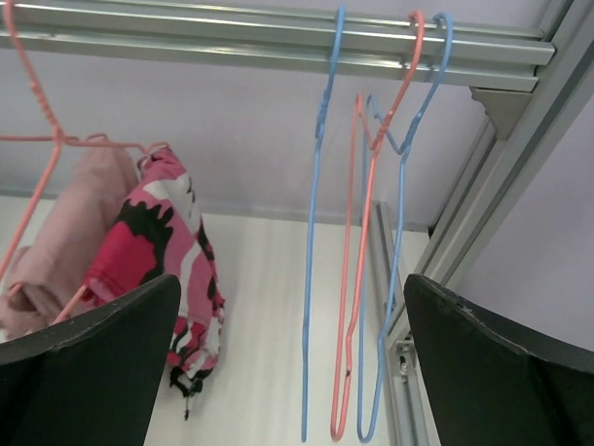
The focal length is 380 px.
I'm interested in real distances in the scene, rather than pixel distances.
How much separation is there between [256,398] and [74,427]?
52.6 centimetres

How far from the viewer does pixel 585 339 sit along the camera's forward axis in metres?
0.40

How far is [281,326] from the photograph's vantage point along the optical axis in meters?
0.64

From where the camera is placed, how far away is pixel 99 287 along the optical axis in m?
0.35

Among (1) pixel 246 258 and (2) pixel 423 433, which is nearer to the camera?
(2) pixel 423 433

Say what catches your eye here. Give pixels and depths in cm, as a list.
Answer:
- top rail (282, 32): 23.9 cm

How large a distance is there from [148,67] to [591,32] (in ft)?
1.83

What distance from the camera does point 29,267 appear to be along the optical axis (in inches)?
13.54

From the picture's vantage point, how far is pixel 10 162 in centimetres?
75.9

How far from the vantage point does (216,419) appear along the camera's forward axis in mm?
538

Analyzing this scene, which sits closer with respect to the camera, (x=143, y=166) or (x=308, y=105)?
(x=143, y=166)

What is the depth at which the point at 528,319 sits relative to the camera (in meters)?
0.50

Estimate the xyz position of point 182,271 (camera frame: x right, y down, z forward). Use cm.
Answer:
(-14.4, 6.1, 48.2)

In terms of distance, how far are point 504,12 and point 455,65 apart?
1.159 ft

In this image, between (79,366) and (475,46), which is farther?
(475,46)

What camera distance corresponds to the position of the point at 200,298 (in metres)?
0.53

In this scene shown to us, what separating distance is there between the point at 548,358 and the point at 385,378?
57.2cm

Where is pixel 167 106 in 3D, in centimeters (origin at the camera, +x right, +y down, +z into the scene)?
(-21.7, -19.4, 64.0)
